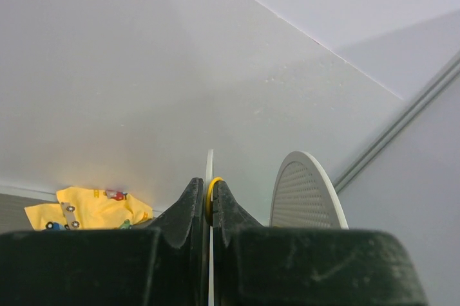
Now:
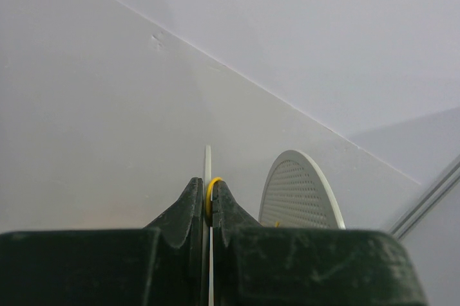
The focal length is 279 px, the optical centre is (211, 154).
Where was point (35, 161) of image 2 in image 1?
out of view
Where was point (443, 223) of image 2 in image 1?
[419, 136]
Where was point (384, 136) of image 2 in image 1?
[373, 48]
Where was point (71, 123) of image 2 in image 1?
[20, 43]
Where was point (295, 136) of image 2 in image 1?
[279, 50]
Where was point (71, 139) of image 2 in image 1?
[24, 63]
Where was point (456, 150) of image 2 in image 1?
[442, 60]
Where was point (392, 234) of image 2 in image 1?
[370, 150]
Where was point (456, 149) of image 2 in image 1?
[442, 60]
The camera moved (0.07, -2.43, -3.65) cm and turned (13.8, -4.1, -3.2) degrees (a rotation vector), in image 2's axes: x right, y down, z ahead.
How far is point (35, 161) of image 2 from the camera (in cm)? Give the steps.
In image 1: out of view, so can't triangulate
Depth ≈ 58.9 cm
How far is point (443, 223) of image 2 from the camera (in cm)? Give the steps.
In image 1: (419, 136)
Lens distortion: small
Without the rotation = (419, 136) rotated by (-13.8, 4.1, 3.2) degrees = (455, 218)
Shift in x = 455 - 443 = 12 px
Pixels from centre = 455 - 211 = 244 px
Depth = (focal length · move right - pixels from centre · move ahead) / shift = (279 · 0.07 - 244 · (-3.65)) / 12 = (19.53 - (-890.6)) / 12 = 910.13 / 12 = 75.8 cm
